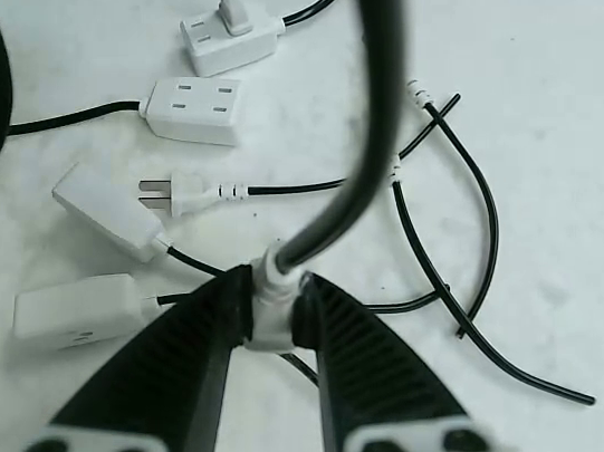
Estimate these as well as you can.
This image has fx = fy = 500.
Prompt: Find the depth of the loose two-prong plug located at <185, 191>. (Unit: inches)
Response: 9.6

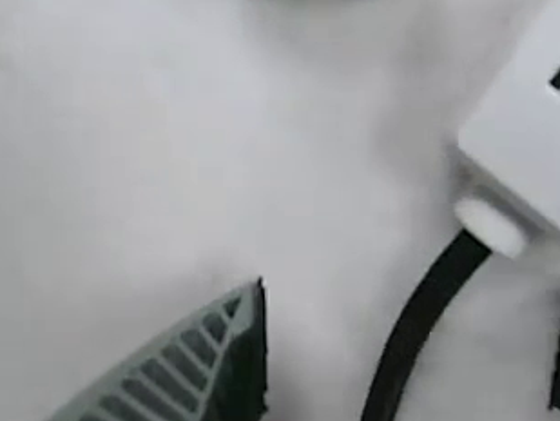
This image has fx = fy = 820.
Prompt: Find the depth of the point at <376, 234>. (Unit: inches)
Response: 4.8

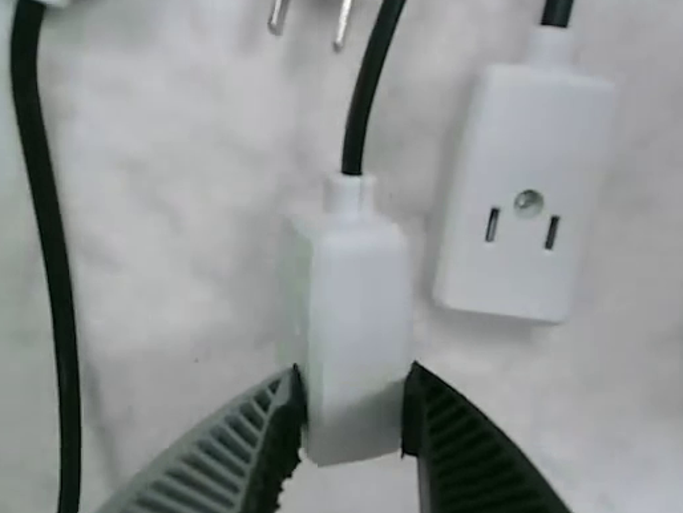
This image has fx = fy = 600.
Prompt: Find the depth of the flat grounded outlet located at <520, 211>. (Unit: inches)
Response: 4.5

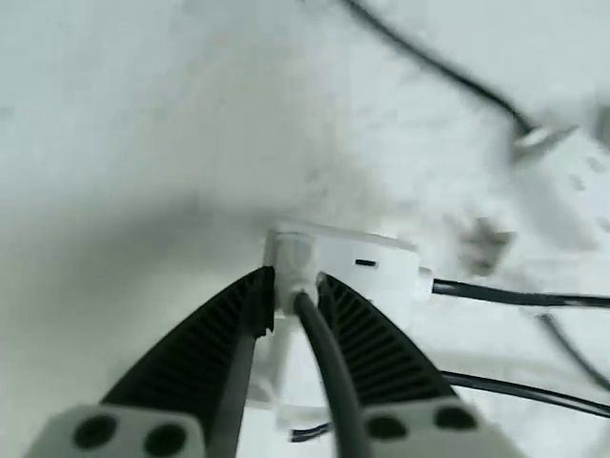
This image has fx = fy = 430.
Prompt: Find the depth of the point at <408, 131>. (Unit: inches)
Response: 7.3

